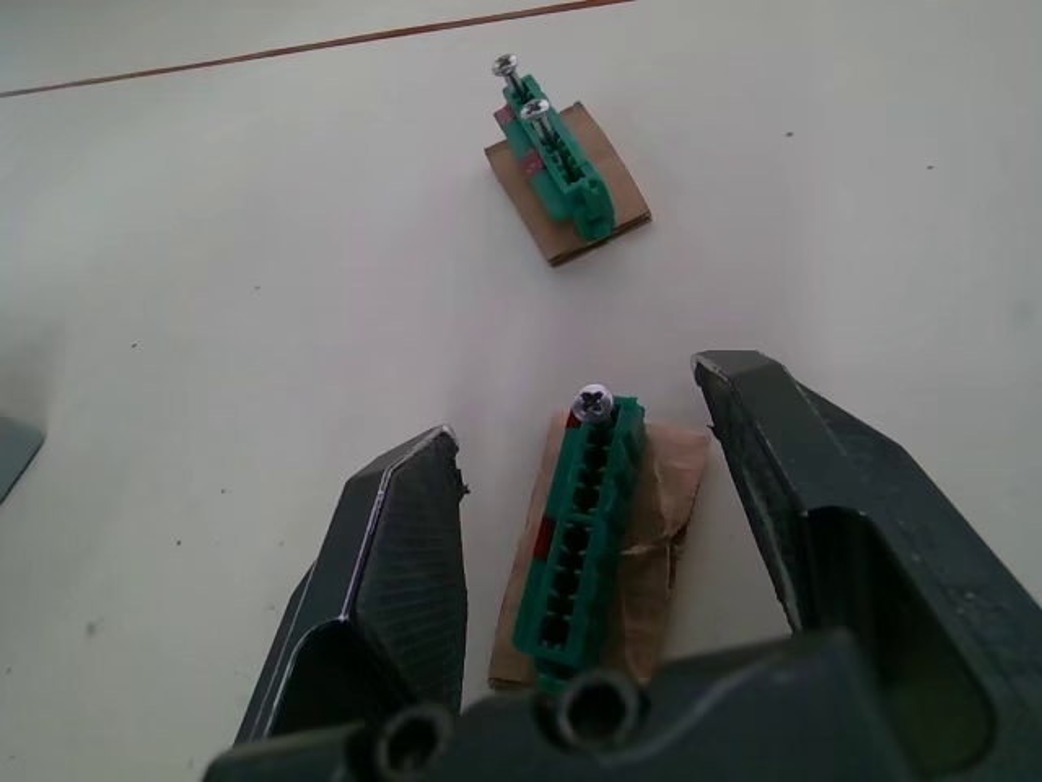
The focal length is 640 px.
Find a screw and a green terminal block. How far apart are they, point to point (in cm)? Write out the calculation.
Screw: at (595, 403), depth ~ 10.8 cm
Green terminal block: at (570, 587), depth ~ 9.5 cm
Gap in the image plane ~ 2.8 cm
Depth gap = 10.8 - 9.5 = 1.3 cm
Total distance = sqrt(gap in the image plane**2 + depth gap**2) = sqrt(2.8**2 + 1.3**2) = 3.1 cm
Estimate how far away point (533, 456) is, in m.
0.12
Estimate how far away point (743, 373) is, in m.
0.09
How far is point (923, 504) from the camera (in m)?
0.06
